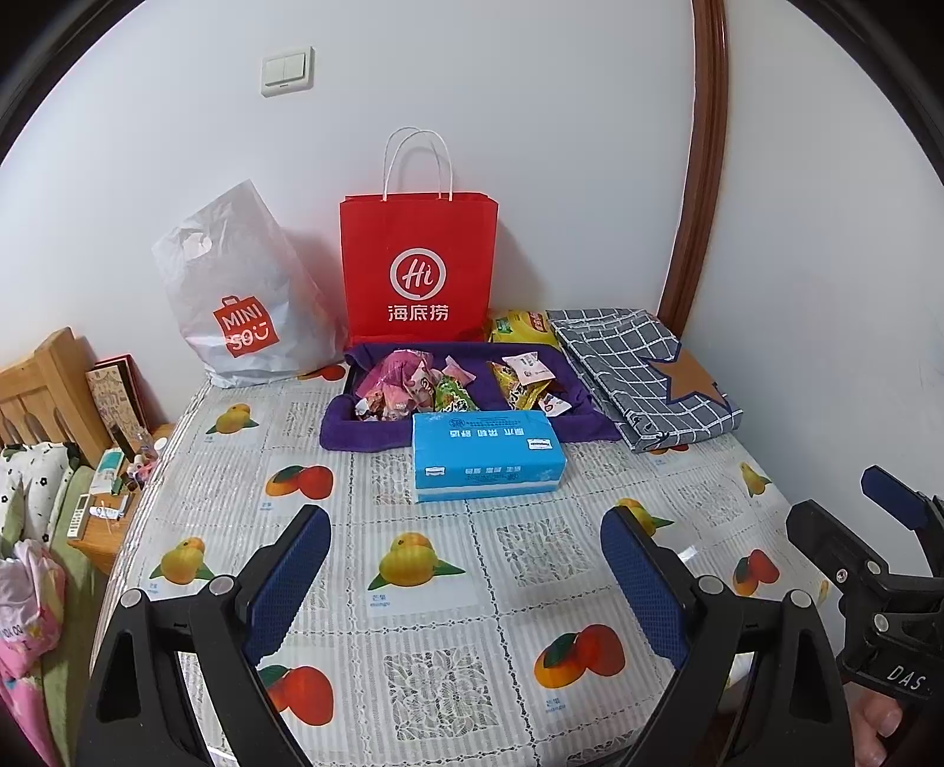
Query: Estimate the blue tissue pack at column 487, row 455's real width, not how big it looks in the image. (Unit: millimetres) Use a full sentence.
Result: The true width of the blue tissue pack at column 487, row 455 is 94 mm.
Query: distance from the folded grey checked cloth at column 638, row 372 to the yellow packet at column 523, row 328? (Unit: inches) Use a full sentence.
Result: As the crow flies, the folded grey checked cloth at column 638, row 372 to the yellow packet at column 523, row 328 is 8.8 in.
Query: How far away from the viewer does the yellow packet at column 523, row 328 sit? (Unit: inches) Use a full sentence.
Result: Relative to the camera, the yellow packet at column 523, row 328 sits at a depth of 25.3 in.
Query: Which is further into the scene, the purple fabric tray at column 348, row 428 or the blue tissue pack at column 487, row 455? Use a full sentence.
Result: Between the purple fabric tray at column 348, row 428 and the blue tissue pack at column 487, row 455, the one lying at greater depth is the purple fabric tray.
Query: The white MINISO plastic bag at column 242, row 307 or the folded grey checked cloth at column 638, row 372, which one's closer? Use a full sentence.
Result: The nearer to the camera, of the folded grey checked cloth at column 638, row 372 and the white MINISO plastic bag at column 242, row 307, is the white MINISO plastic bag.
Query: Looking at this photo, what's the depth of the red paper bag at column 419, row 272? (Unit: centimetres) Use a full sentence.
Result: In camera coordinates, the red paper bag at column 419, row 272 has a depth of 52.0 cm.
